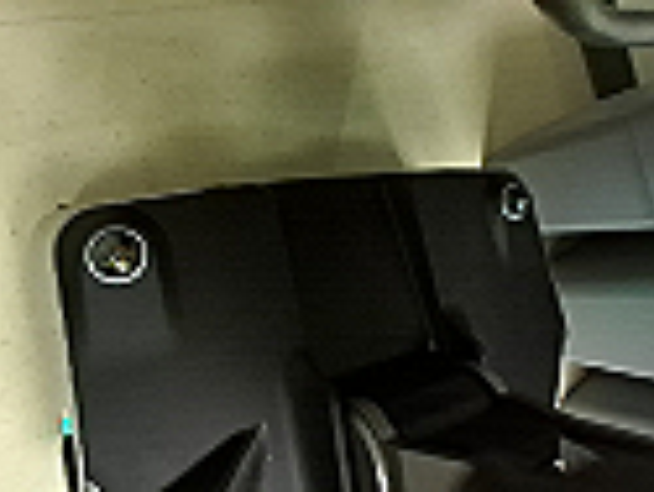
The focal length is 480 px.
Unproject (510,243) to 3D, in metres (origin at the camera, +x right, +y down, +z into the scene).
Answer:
(0.275, -0.004, 0.710)

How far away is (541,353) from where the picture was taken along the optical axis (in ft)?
2.326

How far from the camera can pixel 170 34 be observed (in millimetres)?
827

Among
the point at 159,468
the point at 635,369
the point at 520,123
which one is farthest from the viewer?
the point at 520,123

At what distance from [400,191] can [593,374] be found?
70.4cm

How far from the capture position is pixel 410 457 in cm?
41.7

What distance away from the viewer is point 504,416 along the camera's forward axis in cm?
46.3

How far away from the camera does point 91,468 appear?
1.458ft

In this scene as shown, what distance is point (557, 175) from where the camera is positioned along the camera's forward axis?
97.0cm

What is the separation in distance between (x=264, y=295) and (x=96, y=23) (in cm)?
57.8

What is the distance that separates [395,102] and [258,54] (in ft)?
0.995

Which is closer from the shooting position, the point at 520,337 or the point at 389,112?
the point at 520,337

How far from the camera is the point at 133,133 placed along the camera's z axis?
2.590ft

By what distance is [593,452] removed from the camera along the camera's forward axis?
35.5cm

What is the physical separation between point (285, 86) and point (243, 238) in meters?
0.487

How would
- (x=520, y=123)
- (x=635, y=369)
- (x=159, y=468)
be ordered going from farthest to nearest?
(x=520, y=123)
(x=635, y=369)
(x=159, y=468)

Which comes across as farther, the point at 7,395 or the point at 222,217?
the point at 7,395

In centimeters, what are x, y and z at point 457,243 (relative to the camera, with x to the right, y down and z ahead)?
(18.3, -0.4, 66.3)

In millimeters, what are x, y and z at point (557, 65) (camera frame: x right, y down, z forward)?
(609, -479, 1247)

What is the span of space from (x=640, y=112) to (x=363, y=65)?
0.519m

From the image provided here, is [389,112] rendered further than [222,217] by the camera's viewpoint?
Yes

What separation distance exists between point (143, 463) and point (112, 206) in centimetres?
25.2

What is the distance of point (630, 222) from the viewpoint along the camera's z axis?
87.5cm
